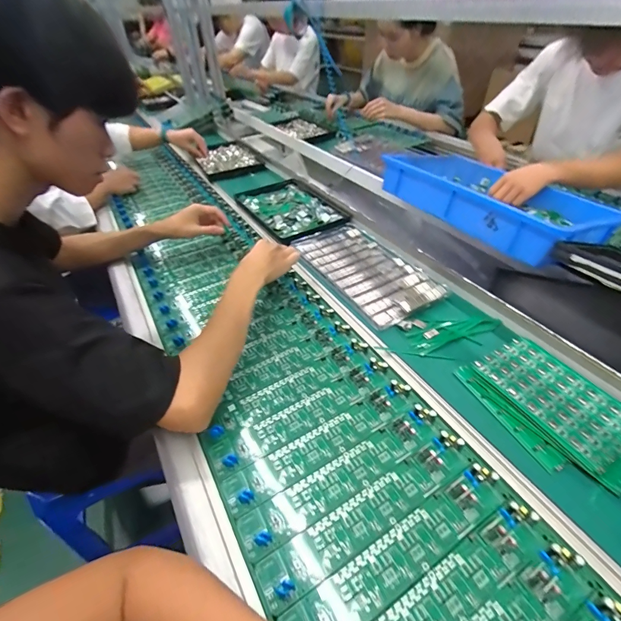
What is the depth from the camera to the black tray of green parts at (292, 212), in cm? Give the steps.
Opposite edges: (235, 196), (349, 219)
Real size across the line of sight: about 29.5 cm
Size in the image = sqrt((349 - 235)^2 + (219 - 196)^2) = 116 px
Focal length: about 340 px
Distance from the camera = focal length * real size / size in the image = 340 * 29.5 / 116 = 86.5 cm
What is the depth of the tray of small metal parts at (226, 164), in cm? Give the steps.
Opposite edges: (199, 167), (254, 154)
Real size across the line of sight: about 19.4 cm
Size in the image = sqrt((254 - 199)^2 + (167 - 154)^2) = 57 px
Distance from the camera = focal length * real size / size in the image = 340 * 19.4 / 57 = 115.7 cm
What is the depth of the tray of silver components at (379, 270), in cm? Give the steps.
Opposite edges: (295, 243), (446, 294)
Real size across the line of sight: about 32.0 cm
Size in the image = sqrt((446 - 295)^2 + (294 - 243)^2) = 159 px
Distance from the camera = focal length * real size / size in the image = 340 * 32.0 / 159 = 68.4 cm
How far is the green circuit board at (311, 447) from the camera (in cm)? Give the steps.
Opposite edges: (219, 475), (394, 380)
Real size across the line of sight: about 25.7 cm
Size in the image = sqrt((394 - 219)^2 + (475 - 380)^2) = 199 px
Distance from the camera = focal length * real size / size in the image = 340 * 25.7 / 199 = 43.9 cm
